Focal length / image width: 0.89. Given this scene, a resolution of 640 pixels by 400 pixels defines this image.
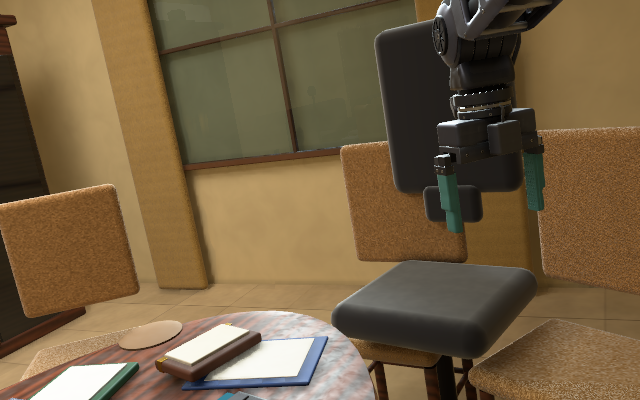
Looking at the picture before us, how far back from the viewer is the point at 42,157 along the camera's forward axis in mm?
5130

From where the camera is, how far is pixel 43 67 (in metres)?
4.842

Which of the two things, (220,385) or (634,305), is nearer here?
(220,385)

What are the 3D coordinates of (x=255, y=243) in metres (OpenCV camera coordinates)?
(-0.490, 0.331, 4.330)

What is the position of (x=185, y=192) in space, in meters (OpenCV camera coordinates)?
(-1.023, -0.057, 4.331)

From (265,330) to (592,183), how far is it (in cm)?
104.3

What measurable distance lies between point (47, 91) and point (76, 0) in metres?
0.862

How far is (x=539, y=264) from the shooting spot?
11.285ft

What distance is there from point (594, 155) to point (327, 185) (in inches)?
94.42

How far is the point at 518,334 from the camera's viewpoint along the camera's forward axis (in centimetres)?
294.1

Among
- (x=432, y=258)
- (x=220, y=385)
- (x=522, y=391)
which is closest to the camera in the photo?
(x=220, y=385)

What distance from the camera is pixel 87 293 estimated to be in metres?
2.426

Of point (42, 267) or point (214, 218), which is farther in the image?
point (214, 218)

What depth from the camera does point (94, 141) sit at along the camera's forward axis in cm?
479.8

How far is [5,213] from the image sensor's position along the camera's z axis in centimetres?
230.6

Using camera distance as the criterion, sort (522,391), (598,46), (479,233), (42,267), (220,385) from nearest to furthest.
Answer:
(220,385) < (522,391) < (42,267) < (598,46) < (479,233)

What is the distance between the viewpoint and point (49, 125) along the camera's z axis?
4.987m

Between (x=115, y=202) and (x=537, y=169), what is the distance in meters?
2.029

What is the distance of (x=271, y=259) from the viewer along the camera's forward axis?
4.303 m

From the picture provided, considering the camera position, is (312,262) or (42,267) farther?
(312,262)

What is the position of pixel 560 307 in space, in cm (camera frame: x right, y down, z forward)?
(133.5, 59.7, 316.2)

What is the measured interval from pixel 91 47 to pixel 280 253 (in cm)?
224.8

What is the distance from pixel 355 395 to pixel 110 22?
12.634 ft
